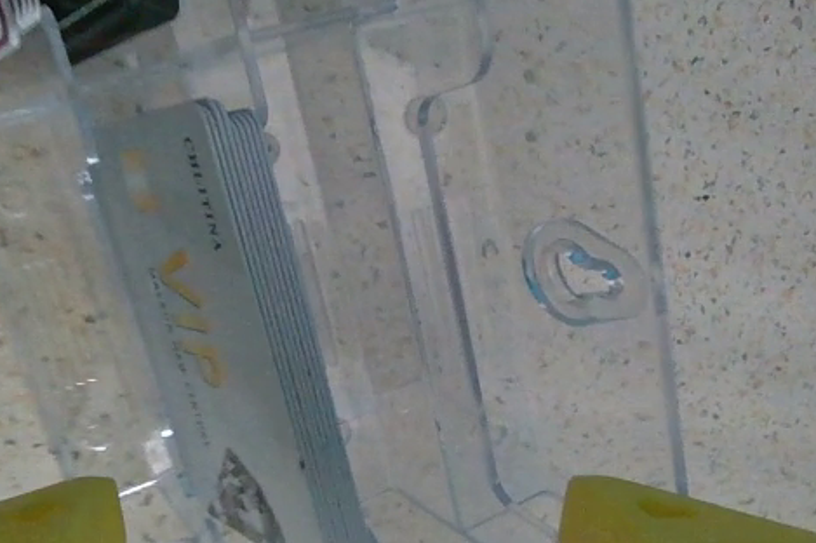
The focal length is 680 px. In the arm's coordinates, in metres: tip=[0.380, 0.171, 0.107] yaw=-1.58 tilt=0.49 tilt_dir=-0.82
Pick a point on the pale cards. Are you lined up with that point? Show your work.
Pale cards: pixel (228, 373)
Spot straight below the gripper: (301, 459)
Offset right in the image ≈ -0.009 m
Offset up in the image ≈ 0.012 m
Image right, in the arm's axes = (cos(yaw), sin(yaw)) = (cos(-1.58), sin(-1.58)) = (-0.009, -1.000)
Image up, in the arm's axes = (-sin(yaw), cos(yaw)) = (1.000, -0.009)
Move = offset right × image right + offset up × image up = -0.009 × (-0.009, -1.000) + 0.012 × (1.000, -0.009) = (0.012, 0.009) m
New position = tip + move = (0.380, 0.171) + (0.012, 0.009) = (0.392, 0.180) m
Length of the move = √(0.012² + 0.009²) = 0.015 m
Lined up (within 0.02 m)? 0.015 < 0.02, so yes
